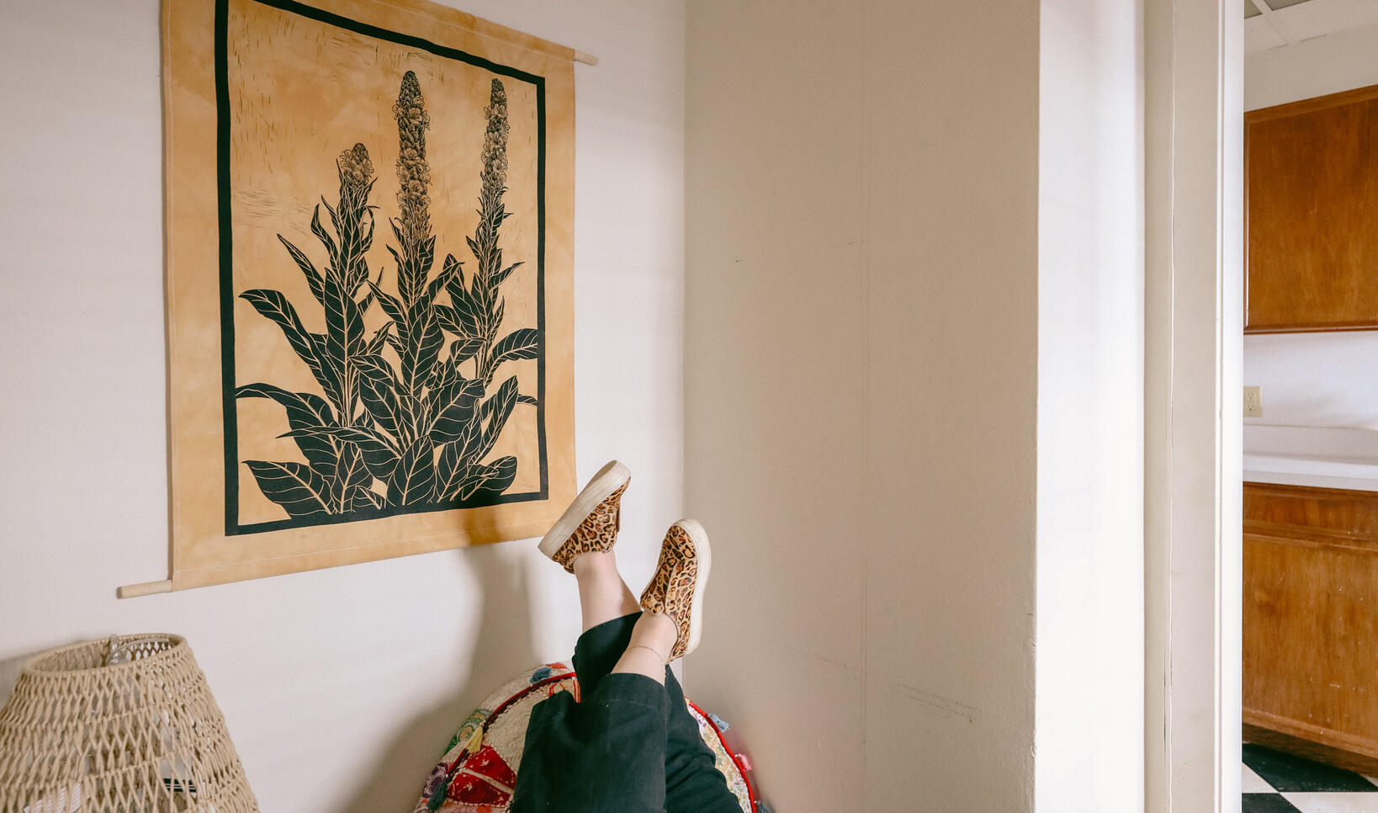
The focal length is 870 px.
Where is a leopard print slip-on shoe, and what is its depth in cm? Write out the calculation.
Position in the image: (681, 583)
Opposite edges: (675, 657), (685, 520)
Size in the image = √((685 - 675)² + (657 - 520)²) = 137 px
Physical size ≈ 22.0 cm
Depth = focal length × physical size / size in the image = 870 × 22.0 / 137 = 139.7 cm
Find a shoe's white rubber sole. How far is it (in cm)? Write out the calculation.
Position in the image: (699, 579)
Opposite edges: (692, 650), (697, 521)
Size in the image = √((697 - 692)² + (650 - 521)²) = 129 px
Physical size ≈ 21.0 cm
Depth = focal length × physical size / size in the image = 870 × 21.0 / 129 = 141.6 cm
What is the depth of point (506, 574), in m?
1.521
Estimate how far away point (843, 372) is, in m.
1.480
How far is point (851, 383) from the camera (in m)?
1.465
